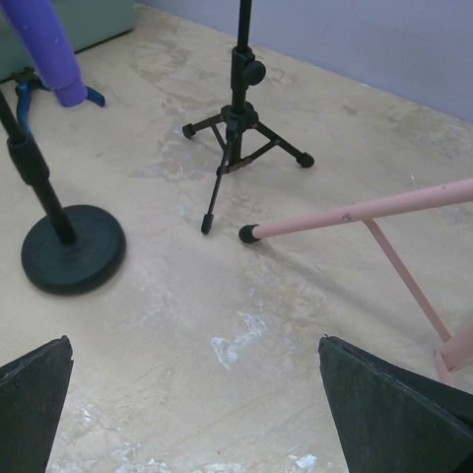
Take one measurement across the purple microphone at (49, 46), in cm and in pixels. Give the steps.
Physical size ≈ 2.8 cm
Opposite edges: (31, 56), (67, 38)
Apparent size = √((67 − 31)² + (56 − 38)²) = 40 px
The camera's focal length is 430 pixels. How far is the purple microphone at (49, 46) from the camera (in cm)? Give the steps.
Depth = focal length × physical size ÷ apparent size = 430 × 2.8 ÷ 40 = 30.1 cm
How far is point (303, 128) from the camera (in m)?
0.569
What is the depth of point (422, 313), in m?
0.413
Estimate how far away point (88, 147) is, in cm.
55.6
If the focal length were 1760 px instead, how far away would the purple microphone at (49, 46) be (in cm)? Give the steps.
Depth = focal length × physical size ÷ apparent size = 1760 × 2.8 ÷ 40 = 123.2 cm
